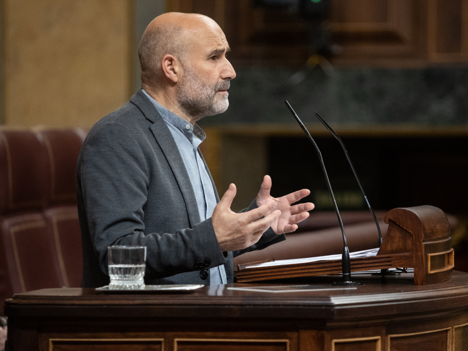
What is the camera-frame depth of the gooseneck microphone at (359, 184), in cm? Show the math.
Opposite edges: (317, 112), (381, 243)
Physical size parallel to the image plane ≈ 28.6 cm
Size in the image = √((381 - 317)² + (243 - 112)²) = 146 px
Focal length ≈ 3670 px
Depth = focal length × physical size / size in the image = 3670 × 28.6 / 146 = 718.9 cm
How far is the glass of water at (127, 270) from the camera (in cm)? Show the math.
Opposite edges: (124, 245), (124, 288)
Physical size parallel to the image plane ≈ 8.1 cm
Size in the image = 288 - 245 = 43 px
Depth = focal length × physical size / size in the image = 3670 × 8.1 / 43 = 691.3 cm
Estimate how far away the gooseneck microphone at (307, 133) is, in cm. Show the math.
Opposite edges: (290, 105), (343, 285)
Physical size parallel to the image plane ≈ 35.9 cm
Size in the image = √((343 - 290)² + (285 - 105)²) = 188 px
Depth = focal length × physical size / size in the image = 3670 × 35.9 / 188 = 700.8 cm
